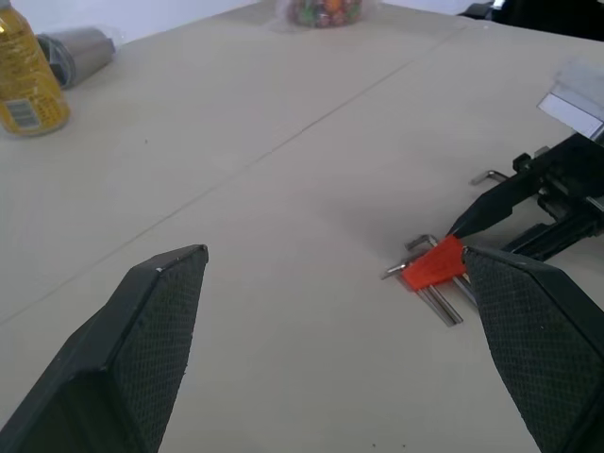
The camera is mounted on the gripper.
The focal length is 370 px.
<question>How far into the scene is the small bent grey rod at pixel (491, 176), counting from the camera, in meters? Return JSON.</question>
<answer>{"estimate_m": 0.311}</answer>
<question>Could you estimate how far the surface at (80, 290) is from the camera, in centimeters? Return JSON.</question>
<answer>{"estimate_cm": 24.0}</answer>
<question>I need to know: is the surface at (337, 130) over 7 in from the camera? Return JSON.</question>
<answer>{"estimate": true}</answer>
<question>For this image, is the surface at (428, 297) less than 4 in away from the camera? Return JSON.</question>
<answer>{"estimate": false}</answer>
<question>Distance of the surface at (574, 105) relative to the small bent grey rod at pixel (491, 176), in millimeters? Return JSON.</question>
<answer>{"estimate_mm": 122}</answer>
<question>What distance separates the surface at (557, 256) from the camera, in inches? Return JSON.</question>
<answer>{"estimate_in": 9.5}</answer>
